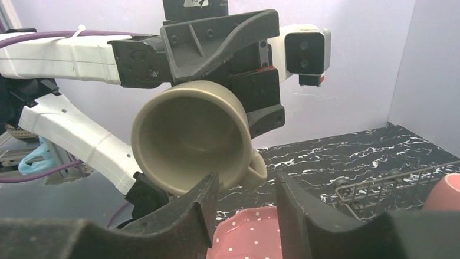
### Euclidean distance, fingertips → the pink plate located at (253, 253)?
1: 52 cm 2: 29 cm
2

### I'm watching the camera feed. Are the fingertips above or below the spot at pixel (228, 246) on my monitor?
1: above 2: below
1

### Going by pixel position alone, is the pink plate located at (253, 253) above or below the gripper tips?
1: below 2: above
1

